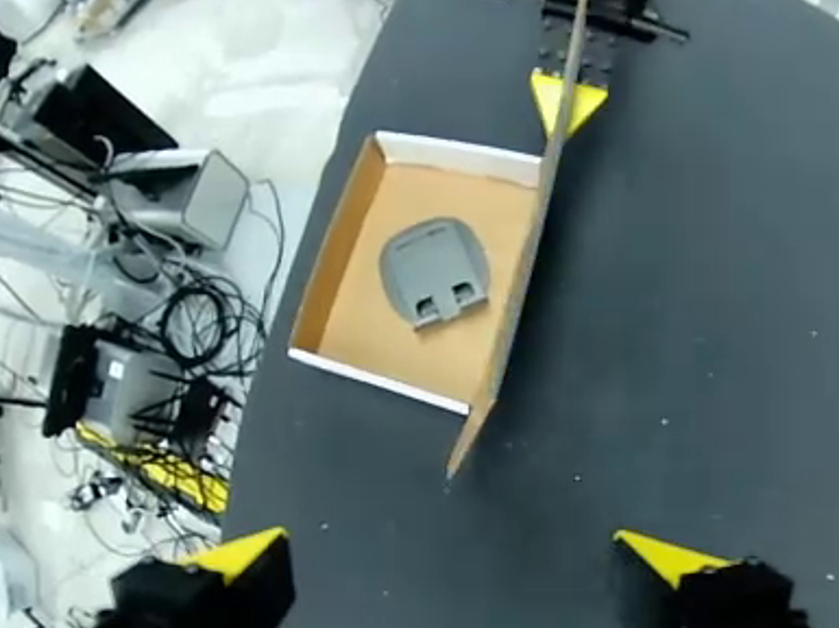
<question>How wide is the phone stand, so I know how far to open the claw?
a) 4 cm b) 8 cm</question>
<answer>b)</answer>
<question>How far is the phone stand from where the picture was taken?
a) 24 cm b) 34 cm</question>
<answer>b)</answer>
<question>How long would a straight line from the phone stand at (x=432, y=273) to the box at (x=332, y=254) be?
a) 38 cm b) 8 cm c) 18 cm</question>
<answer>b)</answer>
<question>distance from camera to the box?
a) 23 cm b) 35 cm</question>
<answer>b)</answer>
